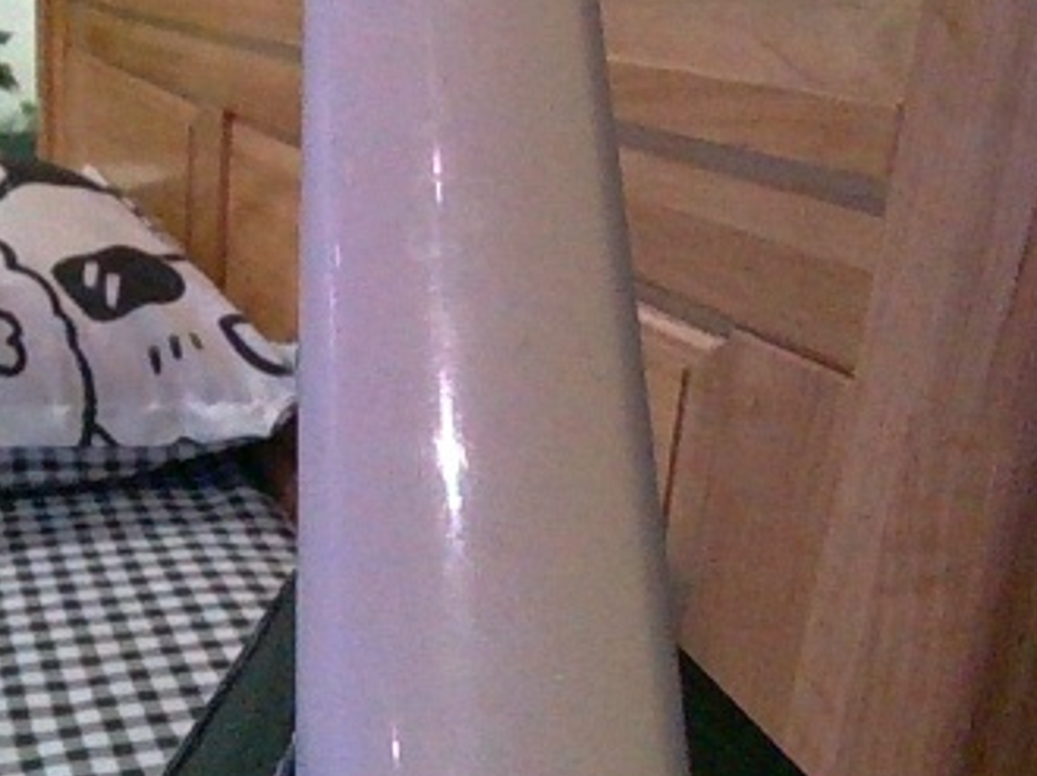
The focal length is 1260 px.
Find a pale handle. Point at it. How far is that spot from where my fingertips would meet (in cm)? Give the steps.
Where the fingertips would meet: at (439, 616), depth ≈ 10.0 cm
Pale handle: at (469, 193), depth ≈ 8.5 cm
Forward = object depth - fingertip depth = 8.5 - 10.0 = -1.5 cm
Right of the fingertips ≈ 0.1 cm
Down from the fingertips ≈ -3.2 cm
Distance = √(forward² + right² + down²) = √((-1.5)² + 0.1² + (-3.2)²) = 3.5 cm
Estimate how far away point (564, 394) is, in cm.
8.0
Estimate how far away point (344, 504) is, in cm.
8.0
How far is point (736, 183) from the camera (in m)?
0.450
